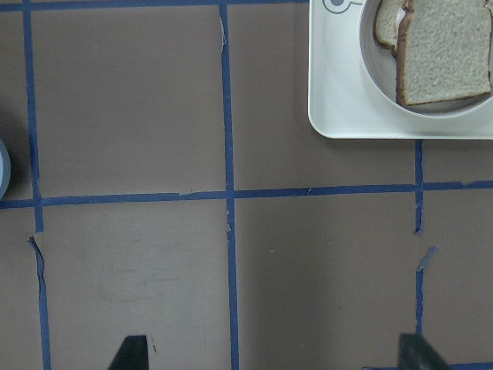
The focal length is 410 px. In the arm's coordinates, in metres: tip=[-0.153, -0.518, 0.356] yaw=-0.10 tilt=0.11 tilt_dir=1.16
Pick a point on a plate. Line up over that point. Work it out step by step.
Plate: at (375, 73)
Where the gripper would land: (240, 240)
Error right in the picture ~ 0.172 m
Error up in the picture ~ 0.206 m
Picture right, in the arm's axes = (cos(yaw), sin(yaw)) = (cos(-0.10), sin(-0.10)) = (0.995, -0.100)
Picture up, in the arm's axes = (-sin(yaw), cos(yaw)) = (0.100, 0.995)
Move = error right * picture right + error up * picture up = 0.172 * (0.995, -0.100) + 0.206 * (0.100, 0.995) = (0.192, 0.188) m
Target = tip + move = (-0.153, -0.518) + (0.192, 0.188) = (0.039, -0.330) m
Length of the move = sqrt(0.192**2 + 0.188**2) = 0.269 m
Lined up to begin with (within 0.02 m)? 0.269 >= 0.02, so no
